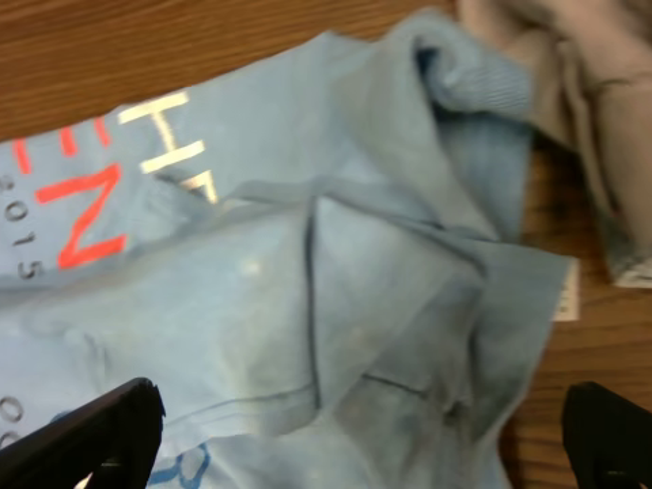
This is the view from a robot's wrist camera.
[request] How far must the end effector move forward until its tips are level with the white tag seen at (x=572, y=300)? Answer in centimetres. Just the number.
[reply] 8.0
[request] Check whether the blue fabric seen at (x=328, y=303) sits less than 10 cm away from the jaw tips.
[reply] Yes.
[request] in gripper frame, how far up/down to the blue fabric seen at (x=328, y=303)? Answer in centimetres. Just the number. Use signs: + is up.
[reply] -2.4
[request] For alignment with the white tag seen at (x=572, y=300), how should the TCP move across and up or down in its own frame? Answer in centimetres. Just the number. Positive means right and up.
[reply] (8.5, -2.4)
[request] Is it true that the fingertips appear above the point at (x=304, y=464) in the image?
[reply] Yes.
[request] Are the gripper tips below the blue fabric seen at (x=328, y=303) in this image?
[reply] Yes.
